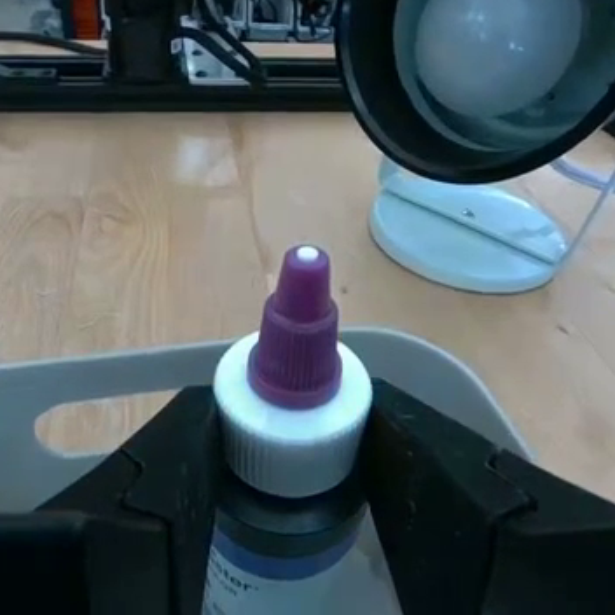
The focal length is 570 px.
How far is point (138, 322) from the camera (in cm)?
25.4
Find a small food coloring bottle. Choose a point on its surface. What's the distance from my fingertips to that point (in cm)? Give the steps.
Where the fingertips would meet: at (288, 399), depth ~ 10.9 cm
Small food coloring bottle: at (296, 380), depth ~ 8.9 cm
Forward = object depth - fingertip depth = 8.9 - 10.9 = -2.0 cm
Right of the fingertips ~ -0.1 cm
Down from the fingertips ~ -0.6 cm
Distance = sqrt(forward**2 + right**2 + down**2) = sqrt((-2.0)**2 + (-0.1)**2 + (-0.6)**2) = 2.1 cm
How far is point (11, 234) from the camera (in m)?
0.301
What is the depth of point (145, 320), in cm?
25.5
